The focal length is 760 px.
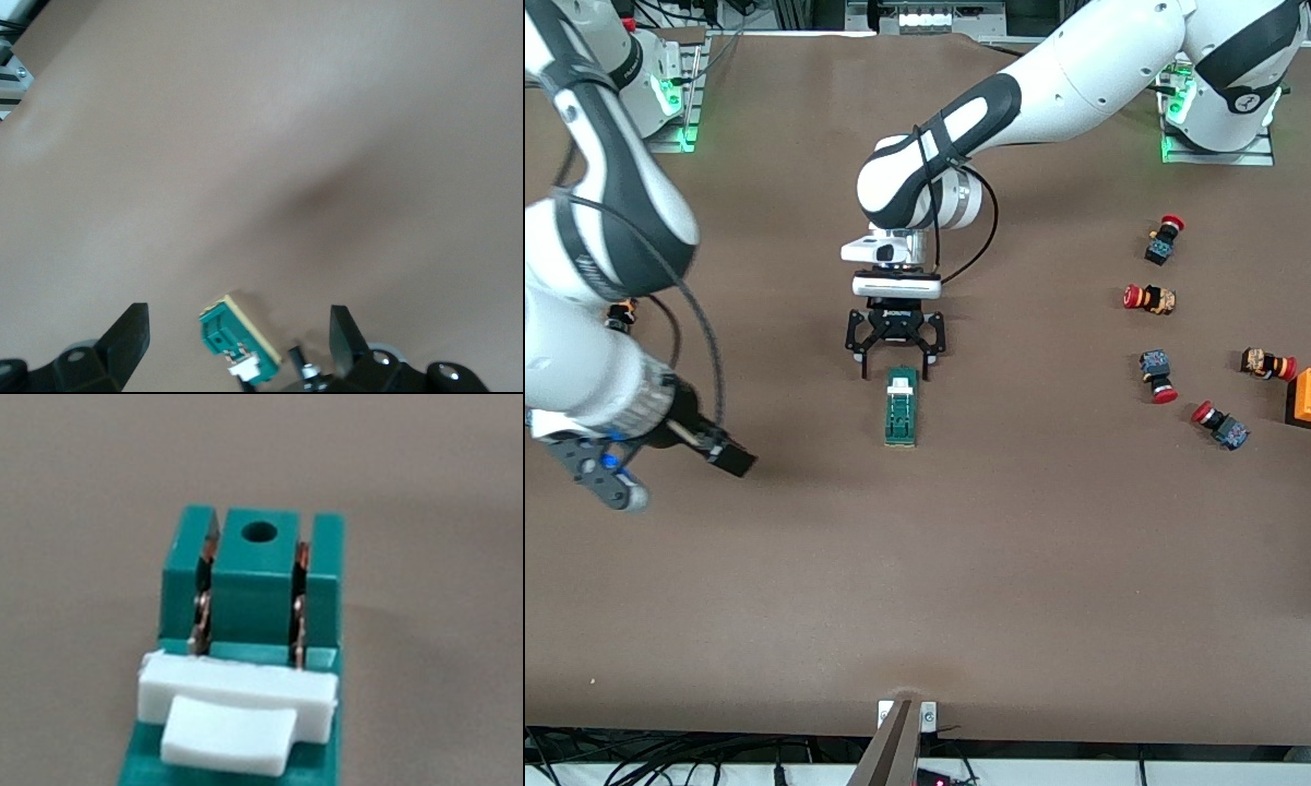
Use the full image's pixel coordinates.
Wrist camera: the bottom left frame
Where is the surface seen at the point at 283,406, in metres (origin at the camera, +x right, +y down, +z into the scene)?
(0.010, -0.081, 0.332)

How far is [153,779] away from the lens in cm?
14.4

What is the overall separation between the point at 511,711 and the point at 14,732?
12.8 cm

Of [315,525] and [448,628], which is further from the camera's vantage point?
[448,628]

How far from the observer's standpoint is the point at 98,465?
0.962 feet

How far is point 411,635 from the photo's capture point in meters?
0.220

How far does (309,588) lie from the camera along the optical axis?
168 millimetres

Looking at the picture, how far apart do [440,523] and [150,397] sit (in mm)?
147

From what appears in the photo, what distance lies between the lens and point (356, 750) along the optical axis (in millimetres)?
189

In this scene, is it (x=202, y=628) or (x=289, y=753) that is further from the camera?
(x=202, y=628)

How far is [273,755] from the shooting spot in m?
0.134

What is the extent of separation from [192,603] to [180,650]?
0.011 meters

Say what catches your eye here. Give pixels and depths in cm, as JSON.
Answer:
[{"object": "switch", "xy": [226, 773], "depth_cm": 14.5}]

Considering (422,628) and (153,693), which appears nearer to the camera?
(153,693)

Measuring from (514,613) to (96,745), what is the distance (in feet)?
0.417

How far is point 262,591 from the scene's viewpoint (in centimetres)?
16.9

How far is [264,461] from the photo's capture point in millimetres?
296

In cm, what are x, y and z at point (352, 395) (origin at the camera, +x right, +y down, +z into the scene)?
(4.2, -8.9, 34.1)
